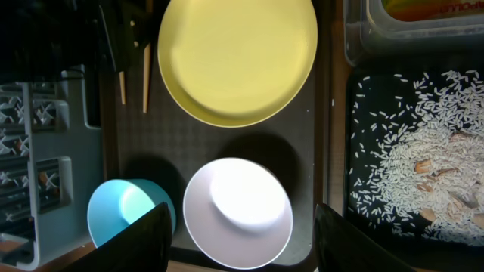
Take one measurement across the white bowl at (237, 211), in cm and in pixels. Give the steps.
True span ≈ 12.1 cm
Opposite edges: (197, 172), (278, 254)
Span in pixels = √((278 − 197)² + (254 − 172)²) = 115 px
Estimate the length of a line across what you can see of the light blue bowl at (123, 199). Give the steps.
True span ≈ 11.3 cm
Opposite edges: (87, 217), (170, 199)
Span in pixels = √((170 − 87)² + (217 − 199)²) = 85 px
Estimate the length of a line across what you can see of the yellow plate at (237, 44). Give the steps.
True span ≈ 17.9 cm
Opposite edges: (159, 63), (311, 63)
Span in pixels = 311 − 159 = 152 px
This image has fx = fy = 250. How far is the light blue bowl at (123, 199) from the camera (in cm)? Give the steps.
Depth = focal length × true span ÷ span in pixels = 250 × 11.3 ÷ 85 = 33.2 cm
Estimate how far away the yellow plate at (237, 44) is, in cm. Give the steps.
Depth = focal length × true span ÷ span in pixels = 250 × 17.9 ÷ 152 = 29.4 cm
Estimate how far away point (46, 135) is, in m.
0.283
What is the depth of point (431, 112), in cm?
23.4
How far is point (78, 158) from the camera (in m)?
0.319
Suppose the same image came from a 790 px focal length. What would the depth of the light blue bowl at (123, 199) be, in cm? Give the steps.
Depth = focal length × true span ÷ span in pixels = 790 × 11.3 ÷ 85 = 105.0 cm
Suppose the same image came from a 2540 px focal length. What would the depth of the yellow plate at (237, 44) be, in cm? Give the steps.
Depth = focal length × true span ÷ span in pixels = 2540 × 17.9 ÷ 152 = 299.1 cm
